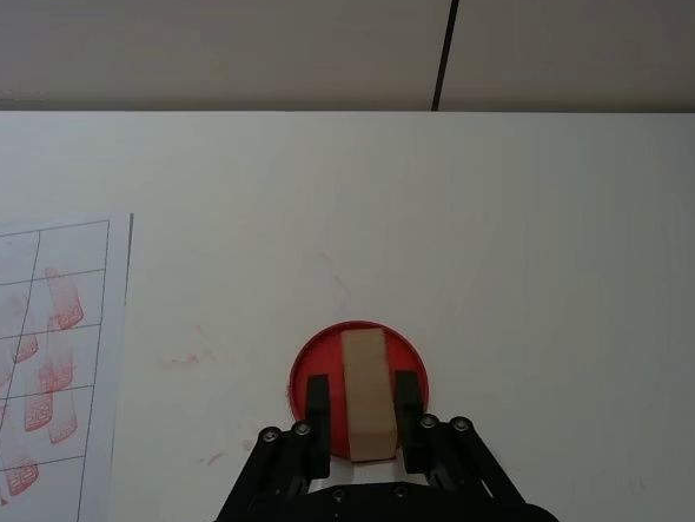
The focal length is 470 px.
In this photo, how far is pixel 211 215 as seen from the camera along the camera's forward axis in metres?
0.284

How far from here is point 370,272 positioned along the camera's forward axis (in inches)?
10.62

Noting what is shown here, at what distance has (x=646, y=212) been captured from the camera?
0.960ft

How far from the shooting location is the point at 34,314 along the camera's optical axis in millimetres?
250

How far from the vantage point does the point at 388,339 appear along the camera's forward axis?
0.768ft

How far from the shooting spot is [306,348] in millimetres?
229

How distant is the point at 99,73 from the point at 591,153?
34.5 cm

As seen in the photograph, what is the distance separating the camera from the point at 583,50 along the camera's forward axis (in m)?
0.310

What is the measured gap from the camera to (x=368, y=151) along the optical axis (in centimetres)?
31.0

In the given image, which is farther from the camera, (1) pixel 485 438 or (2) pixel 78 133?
(2) pixel 78 133

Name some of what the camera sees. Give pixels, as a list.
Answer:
- stamp (365, 394)

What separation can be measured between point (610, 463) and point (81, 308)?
282 mm

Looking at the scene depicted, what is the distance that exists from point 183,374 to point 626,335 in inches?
9.40

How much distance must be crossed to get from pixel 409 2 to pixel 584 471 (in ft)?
0.903

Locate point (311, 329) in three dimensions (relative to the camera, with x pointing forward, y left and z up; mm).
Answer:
(253, 20, -37)

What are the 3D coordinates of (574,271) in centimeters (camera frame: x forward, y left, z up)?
(27.2, -13.4, -0.6)

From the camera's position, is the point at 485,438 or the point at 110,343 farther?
the point at 110,343

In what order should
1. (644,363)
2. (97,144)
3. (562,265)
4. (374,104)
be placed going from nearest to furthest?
(644,363) < (562,265) < (97,144) < (374,104)
